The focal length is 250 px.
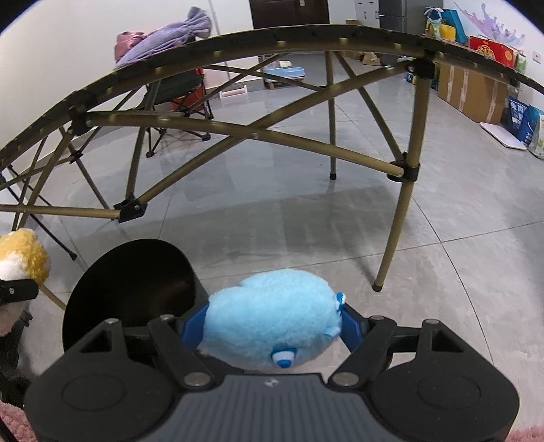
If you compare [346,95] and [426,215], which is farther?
[346,95]

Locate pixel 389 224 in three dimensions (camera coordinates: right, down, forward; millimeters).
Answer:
(317, -57, 639)

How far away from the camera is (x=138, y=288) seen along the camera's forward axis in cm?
37.5

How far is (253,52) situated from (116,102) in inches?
76.59

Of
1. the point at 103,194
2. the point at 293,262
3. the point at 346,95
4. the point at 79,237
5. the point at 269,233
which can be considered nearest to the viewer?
the point at 293,262

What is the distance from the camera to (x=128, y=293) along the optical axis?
0.37 m

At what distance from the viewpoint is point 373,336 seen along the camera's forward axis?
0.08 meters

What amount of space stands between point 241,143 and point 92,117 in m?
0.89

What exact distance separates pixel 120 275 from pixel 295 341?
343 millimetres

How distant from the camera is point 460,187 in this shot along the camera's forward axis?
71.0 cm

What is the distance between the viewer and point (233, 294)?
11.7 centimetres

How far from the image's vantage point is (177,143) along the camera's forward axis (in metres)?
1.15

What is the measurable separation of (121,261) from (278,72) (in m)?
1.75

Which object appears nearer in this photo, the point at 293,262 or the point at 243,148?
the point at 293,262

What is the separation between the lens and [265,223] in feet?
2.28

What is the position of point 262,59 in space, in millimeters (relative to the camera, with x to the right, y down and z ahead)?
(-80, -1340, 1457)

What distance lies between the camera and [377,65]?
2.21 meters

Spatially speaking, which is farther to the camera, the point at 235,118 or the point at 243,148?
the point at 235,118

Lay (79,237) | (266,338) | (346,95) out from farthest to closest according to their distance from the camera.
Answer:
(346,95)
(79,237)
(266,338)

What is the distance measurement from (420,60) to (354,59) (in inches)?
132.05

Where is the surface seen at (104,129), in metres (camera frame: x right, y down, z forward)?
(-1.425, -0.987, 1.620)

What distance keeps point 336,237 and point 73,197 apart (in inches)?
51.94

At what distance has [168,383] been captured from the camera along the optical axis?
0.171 feet
